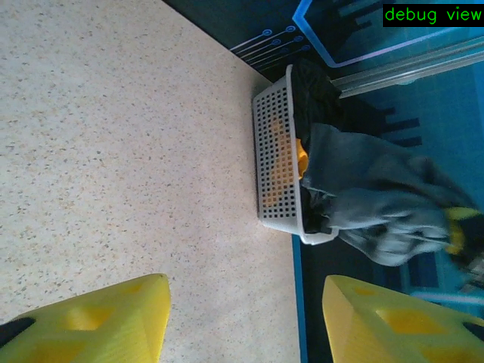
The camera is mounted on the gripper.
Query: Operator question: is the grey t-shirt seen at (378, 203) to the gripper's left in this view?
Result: no
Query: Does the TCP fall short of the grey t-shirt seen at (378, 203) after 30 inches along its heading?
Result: no
